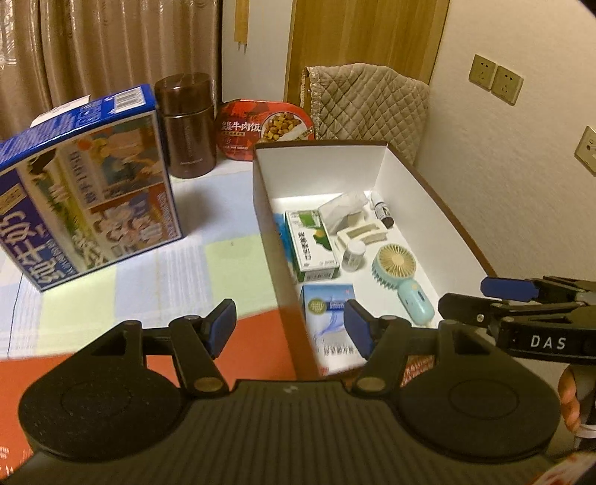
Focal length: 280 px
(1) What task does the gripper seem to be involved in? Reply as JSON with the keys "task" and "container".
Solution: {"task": "putting small household items into a box or taking them out", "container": "open box with a white inside"}
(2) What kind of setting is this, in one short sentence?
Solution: It looks like a room indoors, with a cloth-covered table, a chair and a curtain.
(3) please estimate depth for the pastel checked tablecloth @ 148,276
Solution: 36.6 cm or so.
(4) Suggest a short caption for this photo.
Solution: Gripper over a cluttered tabletop
